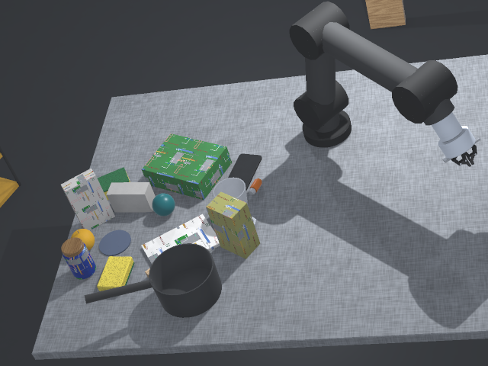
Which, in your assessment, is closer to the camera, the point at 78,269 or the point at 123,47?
the point at 78,269

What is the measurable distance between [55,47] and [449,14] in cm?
183.9

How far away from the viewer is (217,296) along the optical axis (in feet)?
8.42

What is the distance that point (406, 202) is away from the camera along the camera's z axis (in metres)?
2.66

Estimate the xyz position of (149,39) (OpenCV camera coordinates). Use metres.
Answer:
(-0.433, -0.661, 4.638)

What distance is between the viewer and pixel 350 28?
14.222 ft

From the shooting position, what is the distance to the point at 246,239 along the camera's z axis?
261.9 cm

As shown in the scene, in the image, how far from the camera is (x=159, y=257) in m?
2.60

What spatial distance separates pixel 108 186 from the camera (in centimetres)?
292.2

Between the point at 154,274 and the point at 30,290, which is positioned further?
the point at 30,290

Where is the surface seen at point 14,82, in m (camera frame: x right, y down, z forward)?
(-1.060, -0.462, 4.648)

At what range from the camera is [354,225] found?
104.01 inches

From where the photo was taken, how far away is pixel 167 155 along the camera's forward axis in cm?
291.5

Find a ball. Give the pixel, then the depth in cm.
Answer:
[163,204], 279.0 cm

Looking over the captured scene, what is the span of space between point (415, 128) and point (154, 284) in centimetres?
86.8

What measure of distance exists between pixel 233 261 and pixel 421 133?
2.141ft

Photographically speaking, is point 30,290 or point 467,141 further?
point 30,290

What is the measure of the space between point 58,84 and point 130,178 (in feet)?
5.59

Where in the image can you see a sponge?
[115,272]
